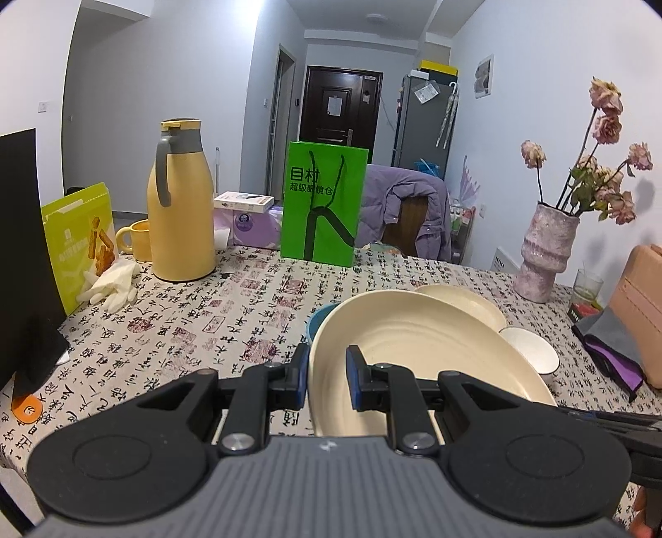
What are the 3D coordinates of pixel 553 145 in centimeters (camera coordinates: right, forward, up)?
(102.7, 104.7, 59.2)

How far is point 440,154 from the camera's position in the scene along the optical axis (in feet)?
9.405

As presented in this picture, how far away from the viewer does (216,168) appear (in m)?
2.726

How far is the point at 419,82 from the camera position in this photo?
257.6 cm

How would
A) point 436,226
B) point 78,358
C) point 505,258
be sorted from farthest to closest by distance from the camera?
1. point 505,258
2. point 436,226
3. point 78,358

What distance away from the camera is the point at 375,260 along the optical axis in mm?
767

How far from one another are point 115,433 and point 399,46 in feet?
16.570

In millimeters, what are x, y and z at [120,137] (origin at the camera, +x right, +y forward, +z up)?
(-2349, 2634, 1545)

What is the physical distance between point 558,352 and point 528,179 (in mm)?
1189

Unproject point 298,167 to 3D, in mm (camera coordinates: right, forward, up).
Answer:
(-67, 642, 234)

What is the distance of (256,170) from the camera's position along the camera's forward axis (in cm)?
319.7

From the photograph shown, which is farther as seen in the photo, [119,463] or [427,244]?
[427,244]

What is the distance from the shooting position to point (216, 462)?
1.95 inches

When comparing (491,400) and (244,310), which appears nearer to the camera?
(491,400)

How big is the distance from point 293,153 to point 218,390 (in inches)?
24.60

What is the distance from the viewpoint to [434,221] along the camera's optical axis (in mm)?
1254

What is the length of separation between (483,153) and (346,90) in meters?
3.155

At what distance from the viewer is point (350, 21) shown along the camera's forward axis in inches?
123.83

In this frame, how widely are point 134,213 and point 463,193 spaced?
11.137 ft

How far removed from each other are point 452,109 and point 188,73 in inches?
104.22

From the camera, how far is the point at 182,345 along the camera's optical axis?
0.401 meters

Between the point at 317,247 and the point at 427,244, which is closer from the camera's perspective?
the point at 317,247

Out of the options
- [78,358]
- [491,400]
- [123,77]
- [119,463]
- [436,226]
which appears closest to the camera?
[119,463]
